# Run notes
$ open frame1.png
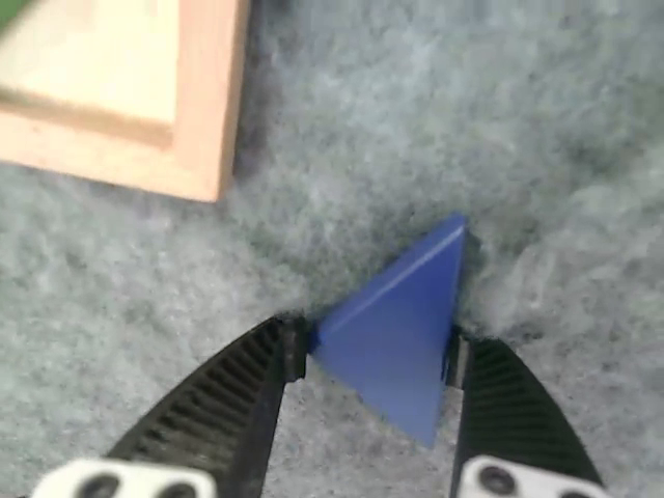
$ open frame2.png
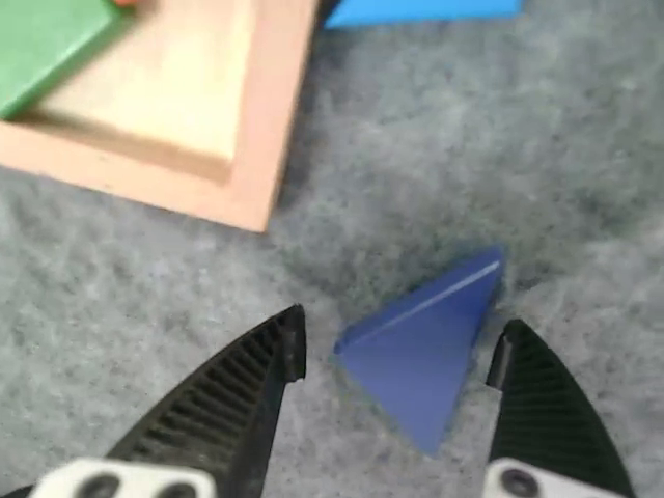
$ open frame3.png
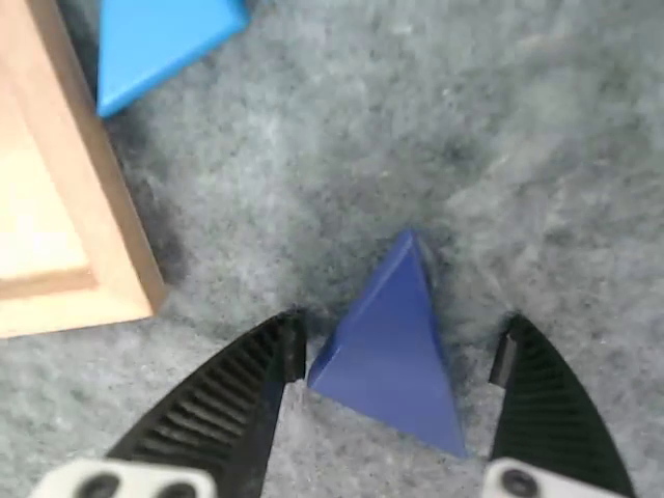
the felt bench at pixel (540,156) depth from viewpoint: 0.102 m
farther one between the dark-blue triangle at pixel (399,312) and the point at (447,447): the point at (447,447)
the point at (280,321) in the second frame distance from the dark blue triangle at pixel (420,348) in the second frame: 0.039 m
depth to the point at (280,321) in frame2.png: 0.118 m
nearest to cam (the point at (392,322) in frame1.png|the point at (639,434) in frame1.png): the point at (392,322) in frame1.png
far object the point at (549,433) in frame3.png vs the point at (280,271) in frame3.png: the point at (280,271) in frame3.png
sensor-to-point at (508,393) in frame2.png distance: 0.096 m
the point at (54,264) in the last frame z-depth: 0.112 m
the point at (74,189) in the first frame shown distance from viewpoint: 0.111 m
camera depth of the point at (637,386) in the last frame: 0.126 m
